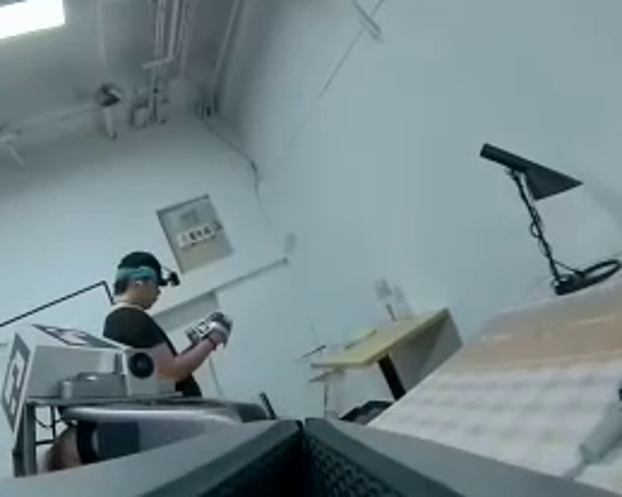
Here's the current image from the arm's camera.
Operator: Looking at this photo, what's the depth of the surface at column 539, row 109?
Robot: About 109.1 centimeters.
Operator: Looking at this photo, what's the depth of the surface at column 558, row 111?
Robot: About 103.9 centimeters.
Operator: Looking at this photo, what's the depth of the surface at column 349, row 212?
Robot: About 220.4 centimeters.
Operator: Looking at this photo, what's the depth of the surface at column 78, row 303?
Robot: About 193.0 centimeters.
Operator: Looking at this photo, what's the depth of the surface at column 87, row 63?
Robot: About 215.0 centimeters.
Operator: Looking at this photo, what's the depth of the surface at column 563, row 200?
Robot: About 113.9 centimeters.
